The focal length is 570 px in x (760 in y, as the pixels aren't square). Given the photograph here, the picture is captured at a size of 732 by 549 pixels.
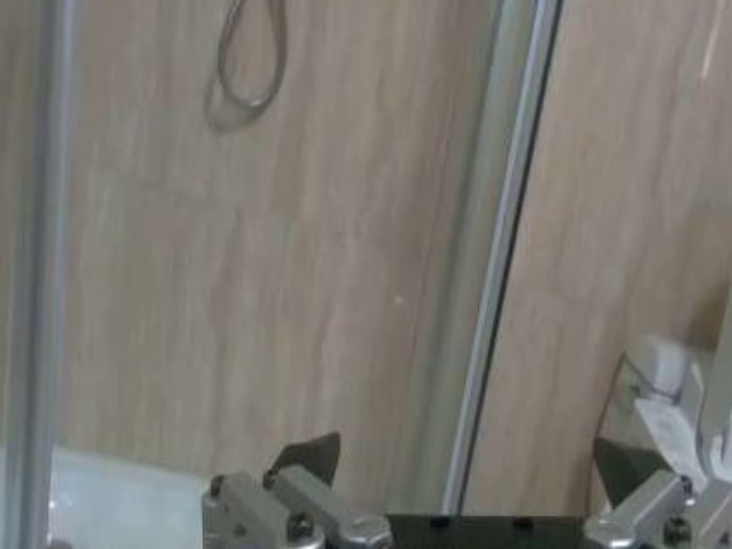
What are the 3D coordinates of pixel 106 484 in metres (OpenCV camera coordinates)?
(-0.514, 0.315, 1.214)

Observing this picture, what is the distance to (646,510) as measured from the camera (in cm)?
14.2

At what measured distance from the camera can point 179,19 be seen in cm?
109.7

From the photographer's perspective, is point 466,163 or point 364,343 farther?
point 364,343

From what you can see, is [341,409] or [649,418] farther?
[341,409]

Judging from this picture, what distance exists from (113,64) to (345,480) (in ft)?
2.498

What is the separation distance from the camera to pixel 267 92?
1.119 meters

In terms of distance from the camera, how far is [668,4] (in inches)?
43.02

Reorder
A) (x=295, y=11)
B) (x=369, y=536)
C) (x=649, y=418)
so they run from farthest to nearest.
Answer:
1. (x=295, y=11)
2. (x=649, y=418)
3. (x=369, y=536)

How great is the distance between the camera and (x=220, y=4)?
3.584 feet

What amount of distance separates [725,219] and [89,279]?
4.376ft

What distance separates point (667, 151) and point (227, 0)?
920 mm

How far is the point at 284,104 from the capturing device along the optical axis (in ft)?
3.683

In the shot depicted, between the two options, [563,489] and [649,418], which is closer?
[649,418]

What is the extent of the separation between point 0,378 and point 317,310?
1.961 feet

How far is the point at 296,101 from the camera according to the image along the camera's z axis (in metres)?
1.122

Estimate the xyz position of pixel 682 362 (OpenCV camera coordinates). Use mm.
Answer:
(623, 131, 1041)

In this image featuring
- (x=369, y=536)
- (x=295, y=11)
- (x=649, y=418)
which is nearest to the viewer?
(x=369, y=536)

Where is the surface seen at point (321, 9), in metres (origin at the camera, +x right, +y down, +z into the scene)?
(-0.082, -0.380, 1.095)

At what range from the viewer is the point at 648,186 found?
45.27 inches

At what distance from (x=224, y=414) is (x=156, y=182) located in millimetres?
374

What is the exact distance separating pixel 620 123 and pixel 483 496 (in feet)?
2.238

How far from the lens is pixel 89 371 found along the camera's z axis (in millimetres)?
1208
